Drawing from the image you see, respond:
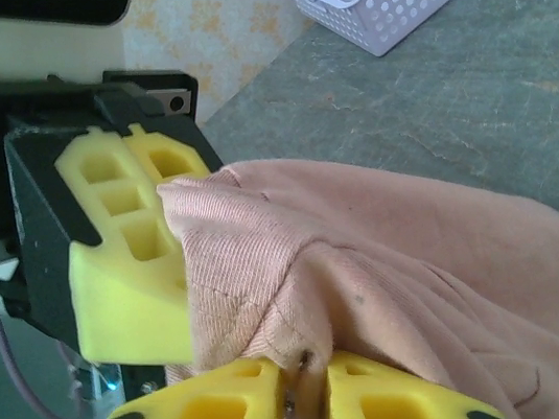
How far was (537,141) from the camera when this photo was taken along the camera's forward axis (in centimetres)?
31.9

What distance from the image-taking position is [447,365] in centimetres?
8.5

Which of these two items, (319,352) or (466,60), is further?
(466,60)

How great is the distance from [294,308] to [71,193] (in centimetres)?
5.8

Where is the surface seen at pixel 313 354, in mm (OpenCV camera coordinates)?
(7, 28, 77)

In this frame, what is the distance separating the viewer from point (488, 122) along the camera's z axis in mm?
356

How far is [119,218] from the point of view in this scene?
0.095 meters

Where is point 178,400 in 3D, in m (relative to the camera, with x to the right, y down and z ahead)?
(-0.017, 0.032, 0.068)

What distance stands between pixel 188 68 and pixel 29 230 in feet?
1.952

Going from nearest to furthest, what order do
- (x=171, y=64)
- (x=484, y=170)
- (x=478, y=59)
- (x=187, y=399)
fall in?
1. (x=187, y=399)
2. (x=484, y=170)
3. (x=478, y=59)
4. (x=171, y=64)

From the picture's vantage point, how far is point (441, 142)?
372mm

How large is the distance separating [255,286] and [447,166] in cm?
32.2

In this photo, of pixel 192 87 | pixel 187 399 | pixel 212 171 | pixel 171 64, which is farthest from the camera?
pixel 171 64

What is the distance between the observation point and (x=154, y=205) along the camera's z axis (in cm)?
10.2

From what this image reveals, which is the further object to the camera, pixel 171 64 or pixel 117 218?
pixel 171 64

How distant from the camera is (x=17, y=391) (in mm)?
524

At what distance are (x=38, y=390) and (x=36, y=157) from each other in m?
0.527

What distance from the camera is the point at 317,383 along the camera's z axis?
7.8cm

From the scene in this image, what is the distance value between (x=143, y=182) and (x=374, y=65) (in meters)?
0.444

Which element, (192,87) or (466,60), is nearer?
(192,87)

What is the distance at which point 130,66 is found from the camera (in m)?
0.612

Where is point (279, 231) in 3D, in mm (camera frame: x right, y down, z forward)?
(0, 4, 80)

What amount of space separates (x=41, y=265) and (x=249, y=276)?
0.194 ft
